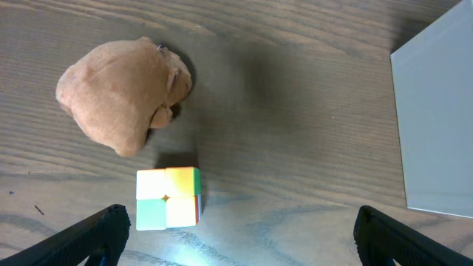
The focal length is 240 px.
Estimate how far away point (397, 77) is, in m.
0.283
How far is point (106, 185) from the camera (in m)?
0.249
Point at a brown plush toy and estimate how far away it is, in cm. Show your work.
Position in the image: (120, 88)
Endpoints: (82, 129), (167, 50)
Span in the image = √((167 − 82)² + (129 − 50)²) = 116 px
Physical span ≈ 9.8 cm
Depth = focal length × physical span ÷ span in the image = 240 × 9.8 ÷ 116 = 20.3 cm
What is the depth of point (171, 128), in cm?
26.4
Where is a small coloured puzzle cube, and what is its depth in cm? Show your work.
Position in the image: (168, 187)
Endpoints: (167, 168), (169, 227)
Span in the image = √((169 − 167)² + (227 − 168)²) = 59 px
Physical span ≈ 4.8 cm
Depth = focal length × physical span ÷ span in the image = 240 × 4.8 ÷ 59 = 19.5 cm
